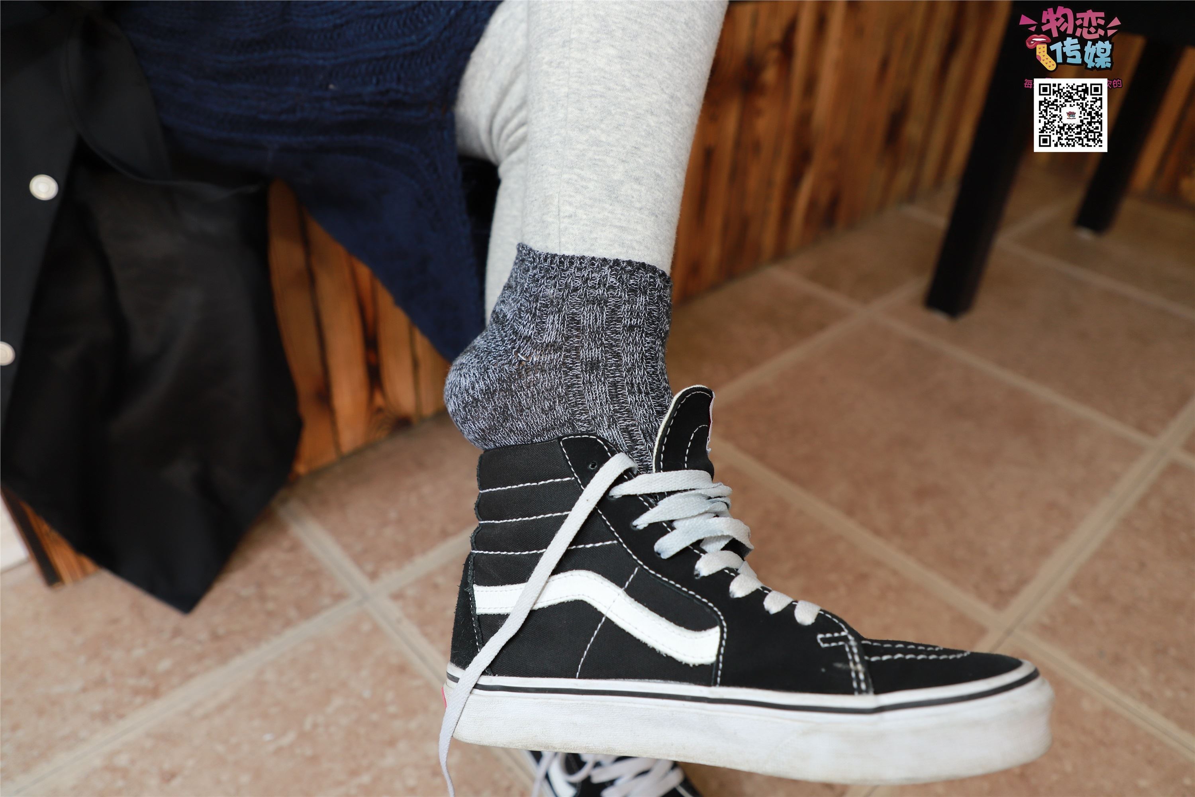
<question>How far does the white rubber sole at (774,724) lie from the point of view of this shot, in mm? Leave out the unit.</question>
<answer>451</answer>
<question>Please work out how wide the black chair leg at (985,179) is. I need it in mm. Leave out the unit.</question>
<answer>45</answer>
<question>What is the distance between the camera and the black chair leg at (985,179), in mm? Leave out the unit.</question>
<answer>967</answer>
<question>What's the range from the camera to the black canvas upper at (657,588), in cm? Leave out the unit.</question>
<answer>47.6</answer>
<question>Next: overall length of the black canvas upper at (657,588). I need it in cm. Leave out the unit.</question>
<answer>24.8</answer>
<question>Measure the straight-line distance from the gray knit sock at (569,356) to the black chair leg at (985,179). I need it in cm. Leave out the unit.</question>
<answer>63.6</answer>
